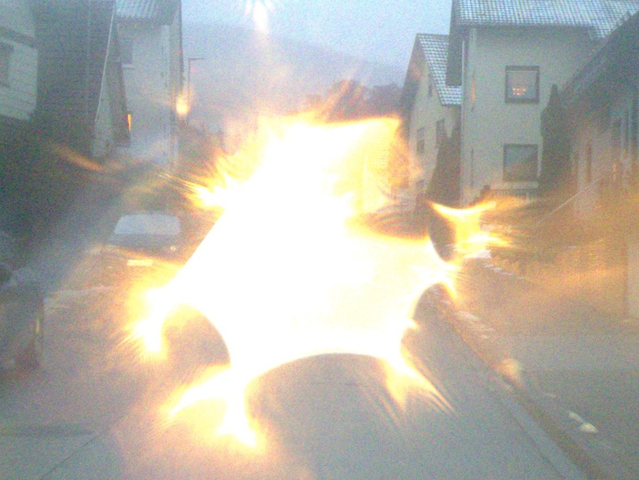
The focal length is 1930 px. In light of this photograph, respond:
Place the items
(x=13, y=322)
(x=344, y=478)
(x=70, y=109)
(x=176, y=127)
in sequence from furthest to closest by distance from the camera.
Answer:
(x=176, y=127) > (x=70, y=109) > (x=13, y=322) > (x=344, y=478)

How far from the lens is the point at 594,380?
55.0 ft

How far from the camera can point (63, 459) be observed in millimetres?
11971

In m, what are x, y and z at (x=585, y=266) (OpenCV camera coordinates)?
(4.46, 0.44, 32.23)

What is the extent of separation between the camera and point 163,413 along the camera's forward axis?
14.5 meters

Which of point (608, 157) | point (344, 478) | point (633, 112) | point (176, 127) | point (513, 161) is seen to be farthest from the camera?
point (176, 127)

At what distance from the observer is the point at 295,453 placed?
12.2 m

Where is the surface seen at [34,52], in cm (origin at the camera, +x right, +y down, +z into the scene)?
(-798, -519, 5443)

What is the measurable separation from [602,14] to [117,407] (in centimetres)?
5641

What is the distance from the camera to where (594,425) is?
42.7 feet

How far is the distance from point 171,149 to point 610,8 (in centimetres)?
1895

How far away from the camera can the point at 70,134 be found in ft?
174

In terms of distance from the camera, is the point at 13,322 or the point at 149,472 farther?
the point at 13,322

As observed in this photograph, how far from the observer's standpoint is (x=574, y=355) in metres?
19.6

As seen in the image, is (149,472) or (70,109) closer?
(149,472)

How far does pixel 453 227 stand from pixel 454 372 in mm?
51140

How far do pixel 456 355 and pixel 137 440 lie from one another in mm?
8293

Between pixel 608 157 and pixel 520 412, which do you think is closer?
pixel 520 412

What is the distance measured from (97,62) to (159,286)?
2824 centimetres

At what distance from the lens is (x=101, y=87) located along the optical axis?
65604mm

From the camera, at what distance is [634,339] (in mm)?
22025

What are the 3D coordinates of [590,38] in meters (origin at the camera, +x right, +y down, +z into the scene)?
(9.62, -7.11, 68.45)

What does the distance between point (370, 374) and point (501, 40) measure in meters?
51.4
